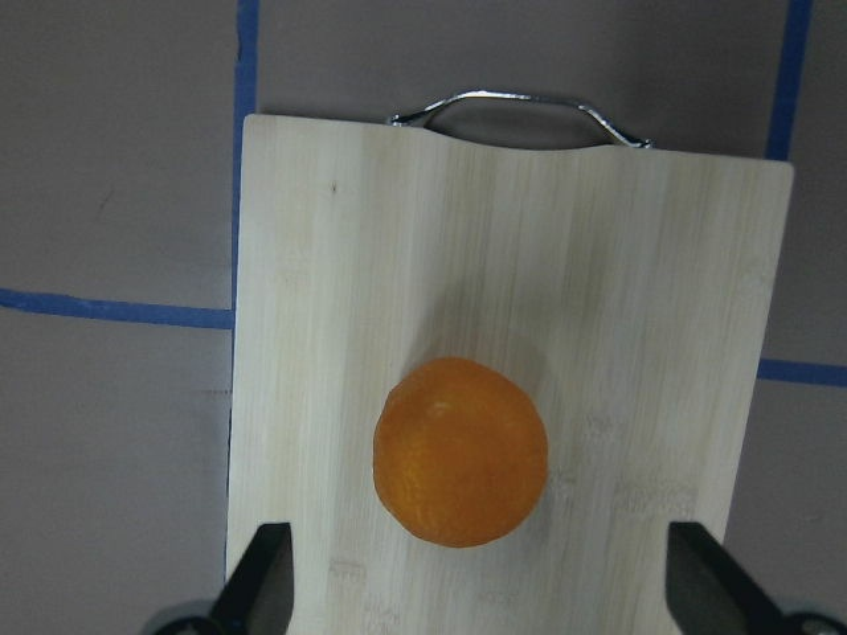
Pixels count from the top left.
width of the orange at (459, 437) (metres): 0.068
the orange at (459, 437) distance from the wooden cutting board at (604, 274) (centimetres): 10.6
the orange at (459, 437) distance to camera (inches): 8.9
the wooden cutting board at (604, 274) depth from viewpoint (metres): 0.276
